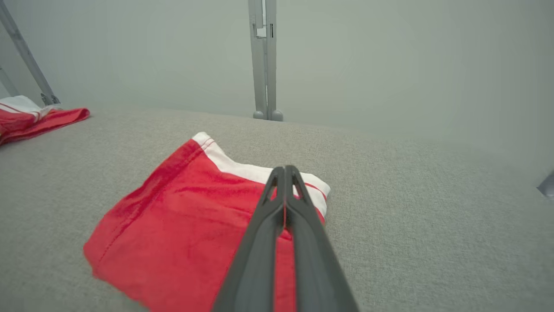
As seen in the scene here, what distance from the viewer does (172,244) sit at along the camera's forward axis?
155 mm

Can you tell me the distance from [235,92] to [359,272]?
668mm

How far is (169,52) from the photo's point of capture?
69.9 centimetres

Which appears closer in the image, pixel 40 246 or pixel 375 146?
pixel 40 246

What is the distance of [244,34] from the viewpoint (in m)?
0.619

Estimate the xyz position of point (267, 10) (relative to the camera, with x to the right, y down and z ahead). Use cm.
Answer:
(-2.4, -39.5, 57.7)

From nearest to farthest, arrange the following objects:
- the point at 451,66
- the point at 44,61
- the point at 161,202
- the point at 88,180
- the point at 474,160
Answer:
the point at 161,202 → the point at 88,180 → the point at 474,160 → the point at 451,66 → the point at 44,61

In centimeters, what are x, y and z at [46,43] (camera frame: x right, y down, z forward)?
(-90.7, -43.7, 78.3)

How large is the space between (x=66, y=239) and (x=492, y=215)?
1.494ft

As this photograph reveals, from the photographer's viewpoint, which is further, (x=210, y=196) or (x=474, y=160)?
(x=474, y=160)

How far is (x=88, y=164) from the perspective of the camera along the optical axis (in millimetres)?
289

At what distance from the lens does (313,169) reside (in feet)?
0.935

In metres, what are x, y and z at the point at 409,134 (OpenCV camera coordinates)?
(0.430, -0.066, 0.684)

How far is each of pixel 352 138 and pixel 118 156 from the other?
1.204 ft

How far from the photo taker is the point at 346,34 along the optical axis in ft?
1.861

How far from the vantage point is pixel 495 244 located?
0.204 m

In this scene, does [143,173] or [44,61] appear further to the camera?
[44,61]

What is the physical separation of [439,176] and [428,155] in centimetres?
5.3

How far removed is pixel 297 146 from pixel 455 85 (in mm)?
551

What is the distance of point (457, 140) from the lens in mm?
657

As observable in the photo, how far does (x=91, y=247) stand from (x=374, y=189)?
0.900 feet

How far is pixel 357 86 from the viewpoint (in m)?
0.638

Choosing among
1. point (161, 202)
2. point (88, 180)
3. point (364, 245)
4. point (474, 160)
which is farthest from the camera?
point (474, 160)
